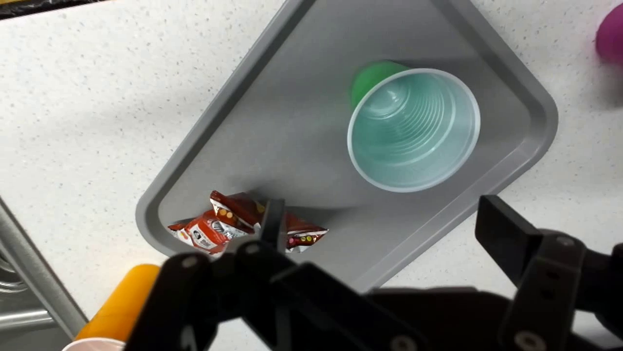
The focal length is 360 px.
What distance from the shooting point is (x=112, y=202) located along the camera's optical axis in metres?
0.42

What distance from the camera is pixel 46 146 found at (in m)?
0.38

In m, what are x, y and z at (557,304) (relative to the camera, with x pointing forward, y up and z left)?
(0.084, -0.030, -0.057)

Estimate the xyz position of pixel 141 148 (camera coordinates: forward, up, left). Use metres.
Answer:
(0.387, 0.029, 0.186)

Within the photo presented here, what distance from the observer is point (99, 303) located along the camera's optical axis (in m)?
0.50

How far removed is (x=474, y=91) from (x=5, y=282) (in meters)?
0.65

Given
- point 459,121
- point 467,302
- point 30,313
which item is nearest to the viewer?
point 467,302

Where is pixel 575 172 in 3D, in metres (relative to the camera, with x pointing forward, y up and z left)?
(0.414, 0.004, -0.303)

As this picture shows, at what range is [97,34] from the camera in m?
0.33

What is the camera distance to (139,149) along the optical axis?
38.7cm

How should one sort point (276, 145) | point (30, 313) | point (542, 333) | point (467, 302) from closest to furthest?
point (542, 333) < point (467, 302) < point (276, 145) < point (30, 313)

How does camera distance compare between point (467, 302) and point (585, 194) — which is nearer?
point (467, 302)

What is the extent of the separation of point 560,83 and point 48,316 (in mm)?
725

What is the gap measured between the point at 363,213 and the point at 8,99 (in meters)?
0.39

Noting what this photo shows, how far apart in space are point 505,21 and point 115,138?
405mm

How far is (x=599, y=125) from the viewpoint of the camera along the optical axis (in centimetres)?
38.5

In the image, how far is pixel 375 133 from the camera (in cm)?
33.6

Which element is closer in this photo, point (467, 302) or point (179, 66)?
point (467, 302)

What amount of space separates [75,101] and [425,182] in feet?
1.13

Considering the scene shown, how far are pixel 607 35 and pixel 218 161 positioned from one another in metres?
0.39

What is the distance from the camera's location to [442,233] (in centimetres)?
44.8

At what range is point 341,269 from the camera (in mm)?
481

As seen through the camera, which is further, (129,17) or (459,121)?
(129,17)
